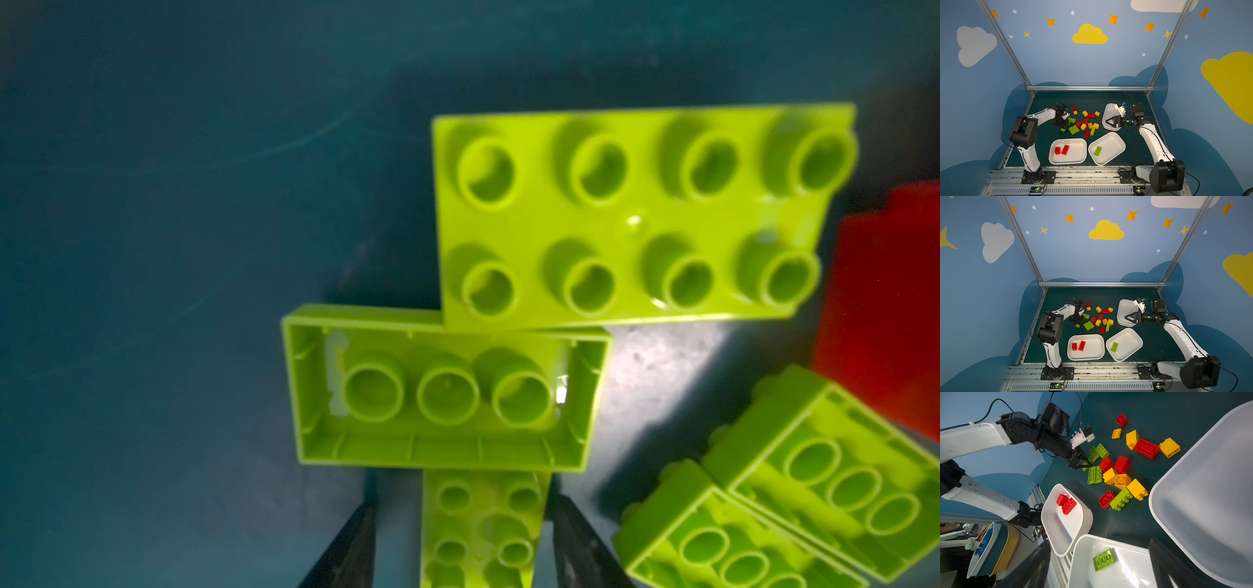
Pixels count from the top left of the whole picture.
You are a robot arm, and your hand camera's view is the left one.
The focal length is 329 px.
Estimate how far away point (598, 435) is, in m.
0.089
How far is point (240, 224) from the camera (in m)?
0.071
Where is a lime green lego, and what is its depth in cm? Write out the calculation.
Pixel: (484, 544)
Edge pixels: (421, 528), (540, 531)
Span in the image = √((540 − 421)² + (531 − 528)²) = 119 px
True span ≈ 3.1 cm
Depth = focal length × true span ÷ span in the image = 329 × 3.1 ÷ 119 = 8.6 cm
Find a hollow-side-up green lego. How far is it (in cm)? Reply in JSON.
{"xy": [442, 392], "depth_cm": 7.0}
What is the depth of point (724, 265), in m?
0.057
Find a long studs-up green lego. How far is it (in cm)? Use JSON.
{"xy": [630, 214], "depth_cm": 5.5}
